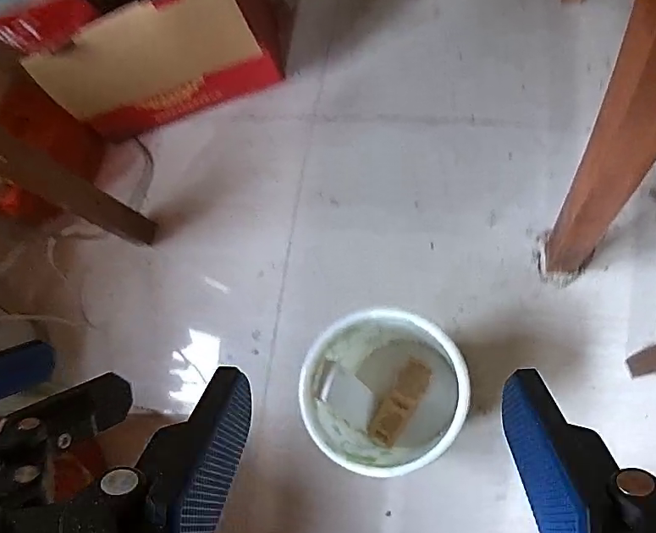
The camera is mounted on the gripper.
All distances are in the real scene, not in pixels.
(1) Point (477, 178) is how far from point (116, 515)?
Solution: 0.740m
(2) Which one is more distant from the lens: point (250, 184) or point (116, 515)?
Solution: Point (250, 184)
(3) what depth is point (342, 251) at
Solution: 0.772m
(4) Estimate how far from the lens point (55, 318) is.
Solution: 0.874m
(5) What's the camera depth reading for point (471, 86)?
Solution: 0.785m
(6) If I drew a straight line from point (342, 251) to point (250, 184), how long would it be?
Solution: 0.199m
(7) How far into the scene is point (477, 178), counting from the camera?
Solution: 0.745m
